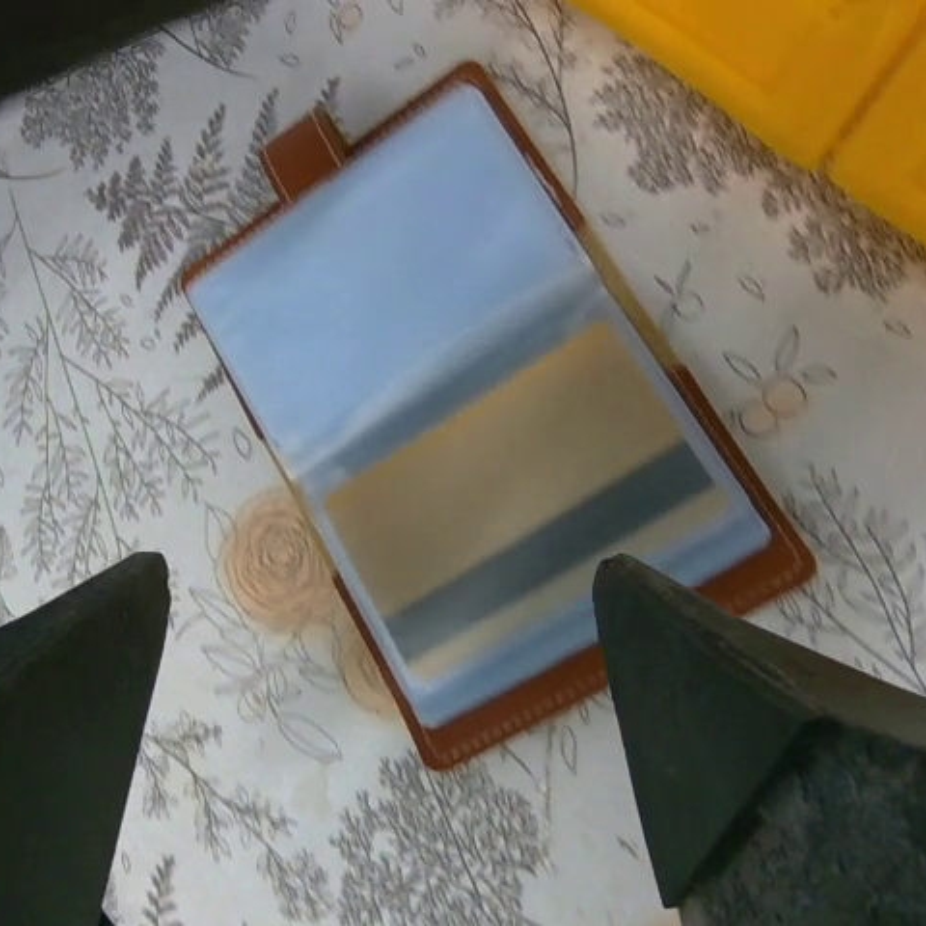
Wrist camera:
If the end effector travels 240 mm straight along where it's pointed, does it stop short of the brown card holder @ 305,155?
No.
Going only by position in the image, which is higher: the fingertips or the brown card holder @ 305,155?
The brown card holder @ 305,155.
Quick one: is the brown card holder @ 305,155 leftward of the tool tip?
Yes.
